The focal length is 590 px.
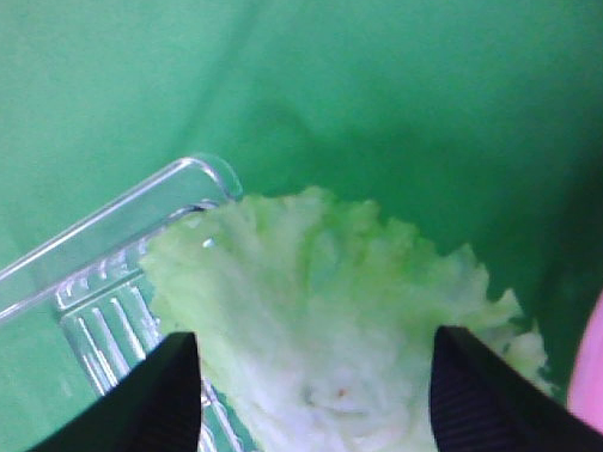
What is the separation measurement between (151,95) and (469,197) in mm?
110

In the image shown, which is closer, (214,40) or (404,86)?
(404,86)

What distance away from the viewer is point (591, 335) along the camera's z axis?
12.7 cm

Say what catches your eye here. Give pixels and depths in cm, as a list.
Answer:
- lettuce [339,352]: 12.9 cm

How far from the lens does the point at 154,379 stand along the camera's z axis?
96mm

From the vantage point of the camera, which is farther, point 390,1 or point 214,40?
point 214,40

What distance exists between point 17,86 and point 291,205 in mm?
150

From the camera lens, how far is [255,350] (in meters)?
0.14

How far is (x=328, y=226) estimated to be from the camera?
0.410 ft

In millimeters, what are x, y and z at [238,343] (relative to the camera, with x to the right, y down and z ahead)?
(-15, 28, 139)

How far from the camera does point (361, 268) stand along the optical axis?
0.411ft

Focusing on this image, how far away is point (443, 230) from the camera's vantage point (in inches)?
6.64

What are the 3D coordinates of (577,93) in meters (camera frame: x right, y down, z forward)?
(0.069, -0.033, 0.147)

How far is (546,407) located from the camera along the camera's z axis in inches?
3.39

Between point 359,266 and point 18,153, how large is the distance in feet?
0.54

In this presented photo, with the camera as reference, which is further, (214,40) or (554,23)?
(214,40)

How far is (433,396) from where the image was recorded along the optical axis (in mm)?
118

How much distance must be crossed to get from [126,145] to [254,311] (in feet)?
0.33
